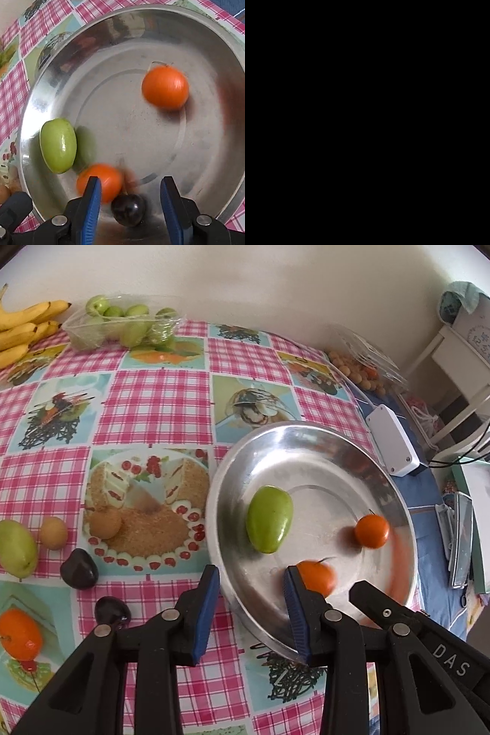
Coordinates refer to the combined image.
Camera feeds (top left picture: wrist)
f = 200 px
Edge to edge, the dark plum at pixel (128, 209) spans 0.029 metres.
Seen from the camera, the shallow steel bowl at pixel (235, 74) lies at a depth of 0.131 metres.
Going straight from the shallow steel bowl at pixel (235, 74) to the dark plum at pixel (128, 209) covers 0.130 metres.
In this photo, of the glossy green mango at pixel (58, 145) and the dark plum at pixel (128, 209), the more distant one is the glossy green mango.
